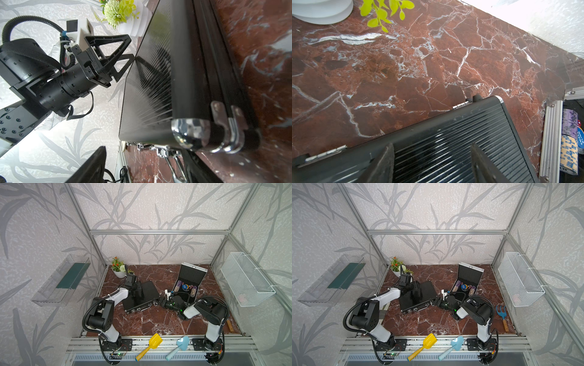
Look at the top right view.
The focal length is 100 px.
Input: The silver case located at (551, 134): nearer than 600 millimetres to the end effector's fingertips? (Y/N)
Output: Y
